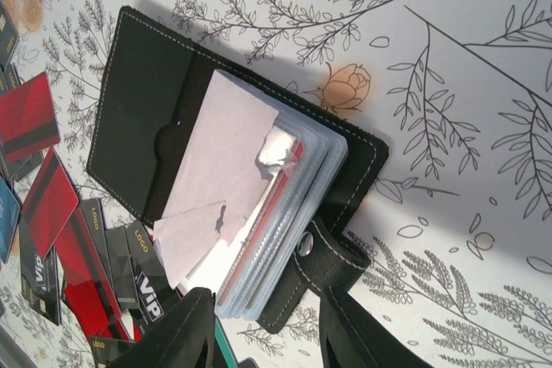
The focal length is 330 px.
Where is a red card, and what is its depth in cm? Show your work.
Pixel: (29, 132)
Edge pixels: (19, 87), (33, 153)
Span in pixels = √((33 − 19)² + (153 − 87)²) = 67 px
Physical span ≈ 5.3 cm
Depth = focal length × physical span / span in pixels = 330 × 5.3 / 67 = 26.1 cm
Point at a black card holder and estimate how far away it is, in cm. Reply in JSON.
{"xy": [160, 67], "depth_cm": 16.8}
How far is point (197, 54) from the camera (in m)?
0.15
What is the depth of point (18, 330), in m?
0.34
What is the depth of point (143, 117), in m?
0.18
